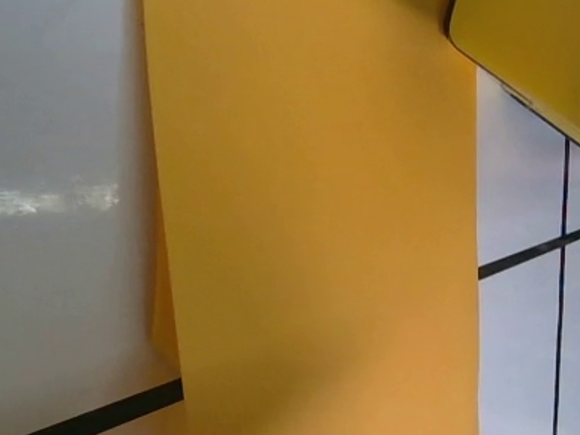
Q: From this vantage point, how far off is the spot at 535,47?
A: 101 millimeters
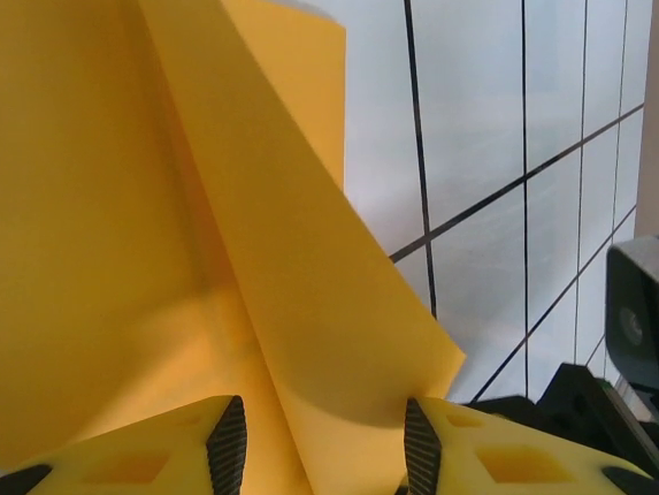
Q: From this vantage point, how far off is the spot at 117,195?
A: 93 millimeters
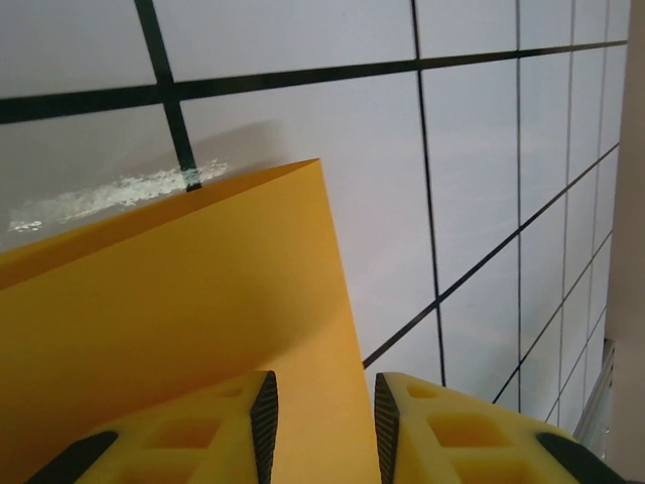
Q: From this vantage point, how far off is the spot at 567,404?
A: 405 millimeters
